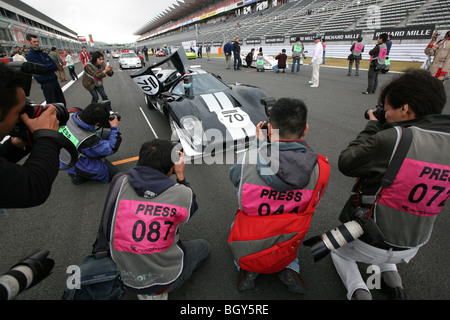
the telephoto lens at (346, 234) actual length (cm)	24.8
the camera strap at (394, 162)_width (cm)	3.8
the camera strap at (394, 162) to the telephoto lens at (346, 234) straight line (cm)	30.0
